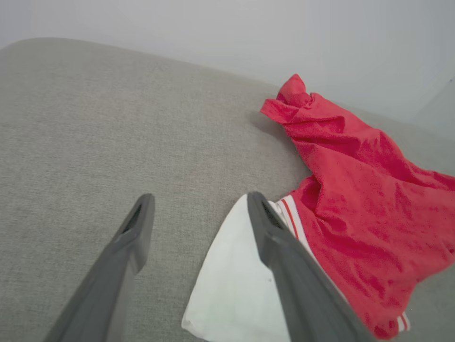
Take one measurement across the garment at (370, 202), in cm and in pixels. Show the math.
True size ≈ 25.0 cm
Endpoints: (263, 105), (444, 268)
Size in pixels = √((444 − 263)² + (268 − 105)²) = 244 px
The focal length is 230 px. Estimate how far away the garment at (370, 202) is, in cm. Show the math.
Depth = focal length × true size ÷ size in pixels = 230 × 25.0 ÷ 244 = 23.6 cm
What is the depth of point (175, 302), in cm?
17.9
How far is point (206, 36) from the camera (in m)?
0.531
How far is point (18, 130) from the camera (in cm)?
24.3
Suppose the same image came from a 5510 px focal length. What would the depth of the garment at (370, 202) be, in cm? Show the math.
Depth = focal length × true size ÷ size in pixels = 5510 × 25.0 ÷ 244 = 564.5 cm
